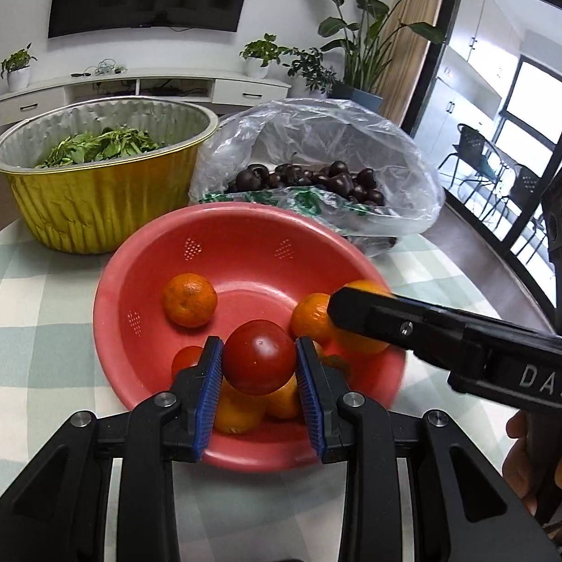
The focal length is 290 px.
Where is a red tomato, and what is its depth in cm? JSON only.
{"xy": [258, 359], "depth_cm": 10.6}
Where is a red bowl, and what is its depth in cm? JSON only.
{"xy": [263, 257], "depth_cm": 24.5}
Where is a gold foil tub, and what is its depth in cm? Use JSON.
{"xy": [84, 209], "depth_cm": 19.1}
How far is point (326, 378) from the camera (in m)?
0.091
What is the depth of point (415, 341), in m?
0.094
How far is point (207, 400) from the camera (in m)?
0.085
